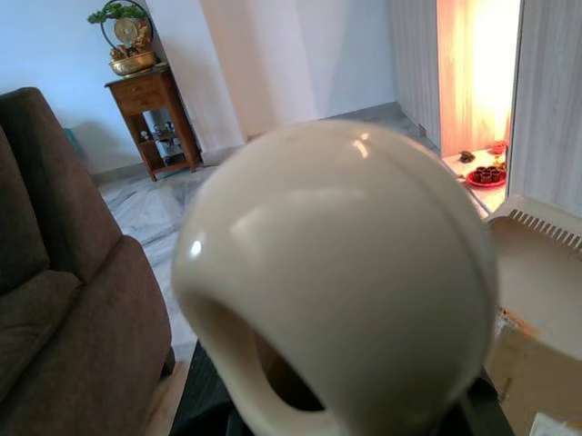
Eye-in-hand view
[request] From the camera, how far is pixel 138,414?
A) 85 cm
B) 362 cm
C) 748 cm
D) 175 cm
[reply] A
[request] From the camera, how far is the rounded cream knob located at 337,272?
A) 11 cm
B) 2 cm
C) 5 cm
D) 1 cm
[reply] C
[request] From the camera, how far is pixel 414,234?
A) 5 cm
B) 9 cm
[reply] A
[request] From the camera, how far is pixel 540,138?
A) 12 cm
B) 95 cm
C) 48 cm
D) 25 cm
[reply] B
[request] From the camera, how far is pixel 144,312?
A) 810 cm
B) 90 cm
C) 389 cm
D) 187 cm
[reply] B
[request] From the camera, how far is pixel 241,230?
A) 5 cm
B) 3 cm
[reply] A
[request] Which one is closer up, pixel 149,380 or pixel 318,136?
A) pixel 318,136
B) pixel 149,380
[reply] A
